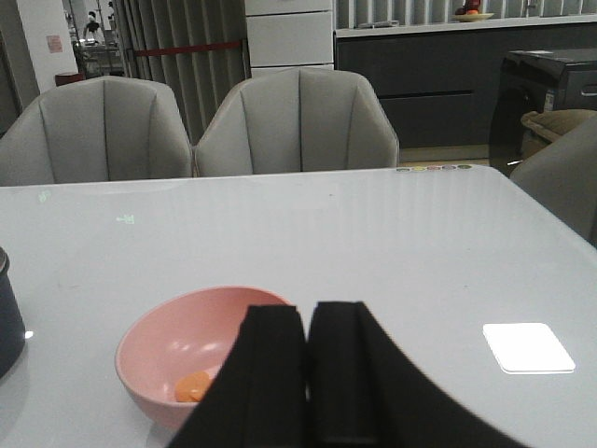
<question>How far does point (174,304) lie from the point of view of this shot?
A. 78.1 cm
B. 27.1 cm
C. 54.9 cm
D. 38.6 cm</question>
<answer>D</answer>
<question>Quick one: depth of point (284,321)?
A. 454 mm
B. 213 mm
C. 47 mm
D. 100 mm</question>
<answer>D</answer>
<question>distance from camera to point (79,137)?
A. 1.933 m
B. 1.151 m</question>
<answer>B</answer>
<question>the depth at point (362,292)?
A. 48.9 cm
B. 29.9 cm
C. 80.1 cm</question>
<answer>A</answer>
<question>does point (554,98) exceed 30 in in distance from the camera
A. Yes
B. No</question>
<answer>A</answer>
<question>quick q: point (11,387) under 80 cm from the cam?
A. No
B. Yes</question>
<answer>B</answer>
